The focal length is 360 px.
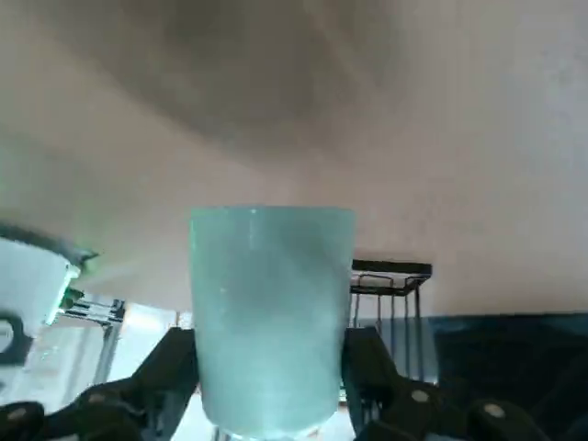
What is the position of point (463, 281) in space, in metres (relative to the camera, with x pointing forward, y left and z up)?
(0.502, -0.236, -0.081)

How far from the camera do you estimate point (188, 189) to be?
30.2cm

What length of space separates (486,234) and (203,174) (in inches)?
10.75

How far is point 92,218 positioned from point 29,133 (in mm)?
150

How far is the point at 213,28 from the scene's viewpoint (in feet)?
0.517

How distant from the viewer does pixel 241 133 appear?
228 millimetres

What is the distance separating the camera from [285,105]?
0.660 ft

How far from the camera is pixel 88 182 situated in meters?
0.302

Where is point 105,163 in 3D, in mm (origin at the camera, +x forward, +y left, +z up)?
(271, 147, 47)

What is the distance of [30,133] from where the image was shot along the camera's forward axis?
24.3cm

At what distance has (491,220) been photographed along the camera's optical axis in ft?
1.039

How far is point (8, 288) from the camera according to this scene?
1.334ft

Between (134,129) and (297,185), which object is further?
(297,185)

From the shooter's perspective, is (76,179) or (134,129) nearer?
(134,129)

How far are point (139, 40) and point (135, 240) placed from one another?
0.309m

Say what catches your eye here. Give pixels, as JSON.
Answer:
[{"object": "pale sage-green tapered plastic cup", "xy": [269, 317]}]

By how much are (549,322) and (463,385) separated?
0.225 meters
